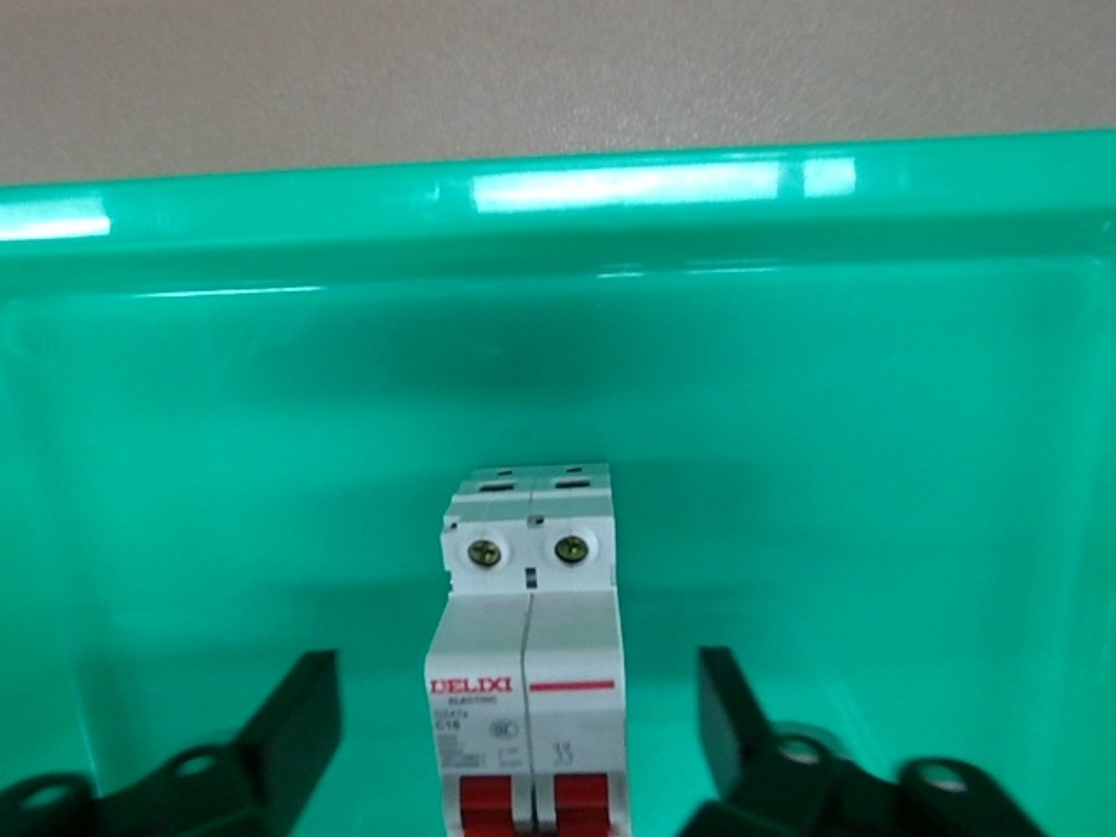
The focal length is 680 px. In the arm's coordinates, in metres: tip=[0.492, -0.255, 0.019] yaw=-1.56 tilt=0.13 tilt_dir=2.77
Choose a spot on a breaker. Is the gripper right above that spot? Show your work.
Breaker: at (525, 661)
Going straight down, the gripper lands at: (517, 666)
Offset right in the image ≈ 0.006 m
Offset up in the image ≈ 0.027 m
Image right, in the arm's axes = (cos(yaw), sin(yaw)) = (cos(-1.56), sin(-1.56)) = (0.011, -1.000)
Image up, in the arm's axes = (-sin(yaw), cos(yaw)) = (1.000, 0.011)
Move = offset right * image right + offset up * image up = 0.006 * (0.011, -1.000) + 0.027 * (1.000, 0.011) = (0.027, -0.006) m
Target = tip + move = (0.492, -0.255) + (0.027, -0.006) = (0.519, -0.261) m
Distance to move = sqrt(0.027^2 + (-0.006)^2) = 0.028 m
Lined up (within 0.02 m)? 0.028 >= 0.02, so no
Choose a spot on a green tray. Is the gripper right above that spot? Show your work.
Green tray: at (830, 356)
Going straight down, the gripper lands at: (517, 666)
Offset right in the image ≈ 0.078 m
Offset up in the image ≈ 0.072 m
Image right, in the arm's axes = (cos(yaw), sin(yaw)) = (cos(-1.56), sin(-1.56)) = (0.011, -1.000)
Image up, in the arm's axes = (-sin(yaw), cos(yaw)) = (1.000, 0.011)
Move = offset right * image right + offset up * image up = 0.078 * (0.011, -1.000) + 0.072 * (1.000, 0.011) = (0.073, -0.077) m
Target = tip + move = (0.492, -0.255) + (0.073, -0.077) = (0.565, -0.332) m
Distance to move = sqrt(0.073^2 + (-0.077)^2) = 0.106 m
Lined up (within 0.02 m)? 0.106 >= 0.02, so no
